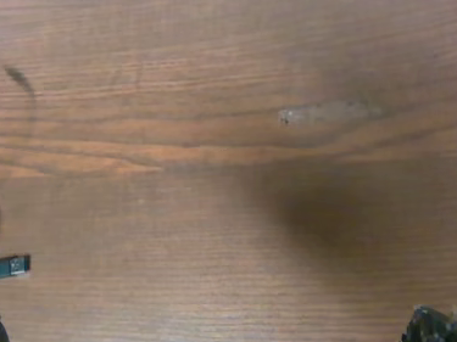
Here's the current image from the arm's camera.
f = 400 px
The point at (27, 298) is 0.0 inches above the table.
